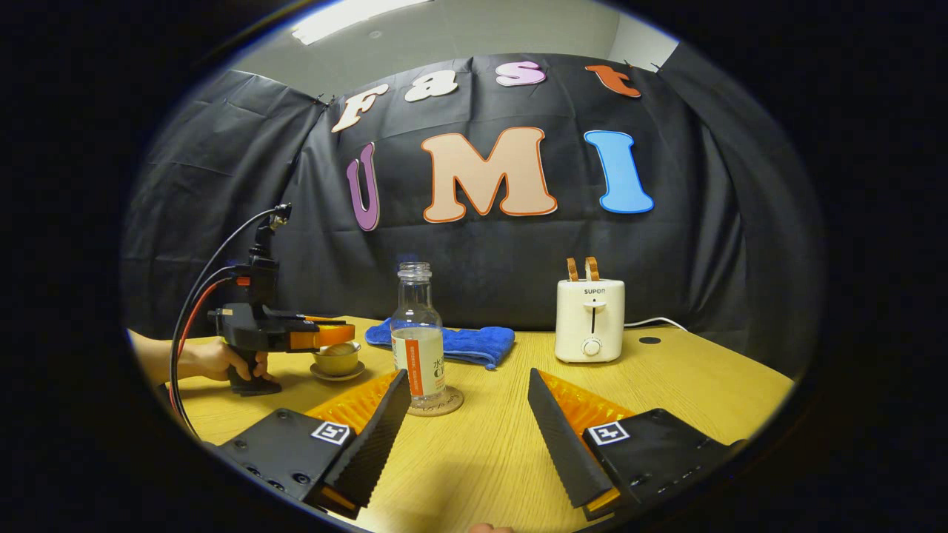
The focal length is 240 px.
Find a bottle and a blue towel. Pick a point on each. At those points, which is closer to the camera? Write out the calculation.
Bottle: pixel (416, 319), depth ≈ 25.6 cm
Blue towel: pixel (482, 345), depth ≈ 43.8 cm
Comparison: 25.6 < 43.8
Closer: bottle
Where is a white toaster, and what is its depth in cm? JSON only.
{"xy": [590, 298], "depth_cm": 35.8}
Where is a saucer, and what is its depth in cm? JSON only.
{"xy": [360, 365], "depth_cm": 33.4}
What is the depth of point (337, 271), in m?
0.75
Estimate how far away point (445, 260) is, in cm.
65.9
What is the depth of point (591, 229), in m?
0.54
